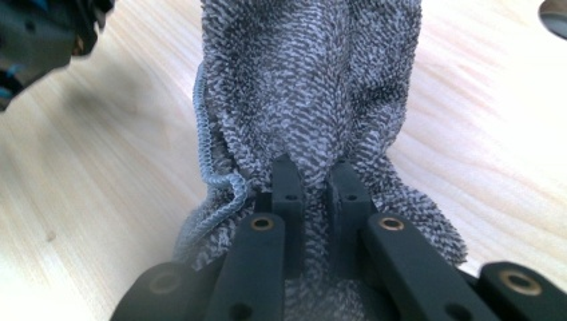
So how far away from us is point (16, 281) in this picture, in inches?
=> roughly 6.7 in
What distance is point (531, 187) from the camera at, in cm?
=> roughly 17.0 cm
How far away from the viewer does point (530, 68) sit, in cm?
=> roughly 20.0 cm
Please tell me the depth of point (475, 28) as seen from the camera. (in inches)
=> roughly 8.5 in
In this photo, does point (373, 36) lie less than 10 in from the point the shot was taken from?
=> yes
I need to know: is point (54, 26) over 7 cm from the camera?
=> yes
